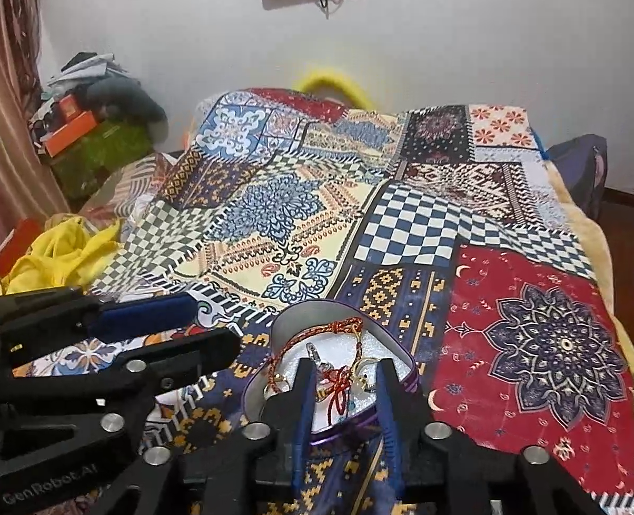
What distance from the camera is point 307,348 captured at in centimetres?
20.2

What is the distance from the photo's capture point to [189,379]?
0.107 metres

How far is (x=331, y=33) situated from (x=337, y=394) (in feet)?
4.466

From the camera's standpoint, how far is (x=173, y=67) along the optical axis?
4.319ft

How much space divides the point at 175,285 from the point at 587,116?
1604 millimetres

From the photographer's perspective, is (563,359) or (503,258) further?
(503,258)

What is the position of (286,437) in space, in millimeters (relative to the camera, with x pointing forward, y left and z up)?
(74, 9, -46)

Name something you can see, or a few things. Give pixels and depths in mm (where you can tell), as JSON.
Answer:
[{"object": "knotted red cord", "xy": [338, 389]}, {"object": "tin", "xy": [404, 356], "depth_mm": 171}]

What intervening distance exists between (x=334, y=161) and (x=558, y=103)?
119.7cm

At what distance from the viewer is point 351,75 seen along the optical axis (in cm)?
121.1

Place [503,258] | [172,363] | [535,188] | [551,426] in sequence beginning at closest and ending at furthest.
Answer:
[172,363] < [551,426] < [503,258] < [535,188]

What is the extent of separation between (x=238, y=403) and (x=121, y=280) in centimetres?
31.1

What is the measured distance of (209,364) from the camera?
4.65 inches

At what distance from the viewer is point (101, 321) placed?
4.54 inches

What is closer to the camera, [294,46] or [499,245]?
[499,245]

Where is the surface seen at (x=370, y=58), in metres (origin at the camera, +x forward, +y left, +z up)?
(1.137, -0.199, 0.817)

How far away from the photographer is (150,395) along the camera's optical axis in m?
0.089

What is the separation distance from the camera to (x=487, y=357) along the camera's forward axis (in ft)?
0.600
